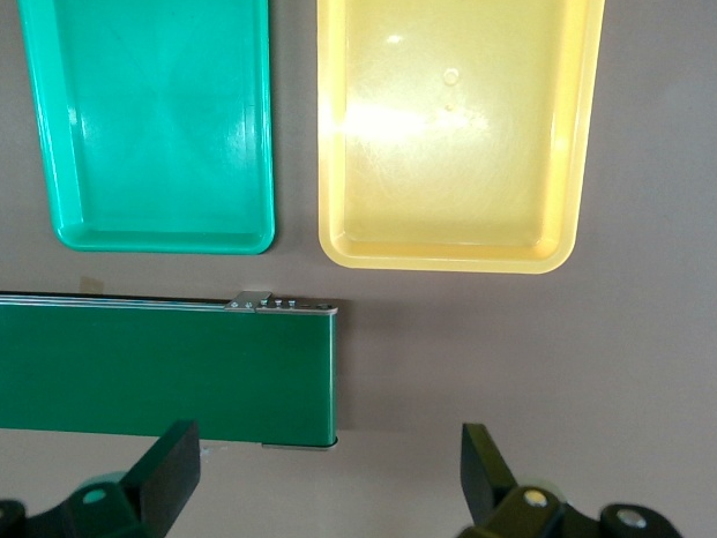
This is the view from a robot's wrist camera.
**Distance, pixel (x=90, y=88) to pixel (x=221, y=358) (inches)? Reply in plain English.**
Estimated: 12.8 inches.

**between pixel (x=304, y=515) and pixel (x=221, y=358) which is further from camera
Reply in plain English.**
Pixel (x=304, y=515), by depth.

**Tell me how far into the scene pixel (x=559, y=398) sits, measured from the camera. (Unit: inches) Reply in plain English.**
Around 20.4 inches.

**Estimate how far from the lens pixel (x=53, y=397) is. (Unit: inches) Reply in plain English.**
Roughly 19.5 inches from the viewpoint.

**What's the z-distance of pixel (x=23, y=103) from the camera (inches)? Reply in plain English.**
It's 19.5 inches away.

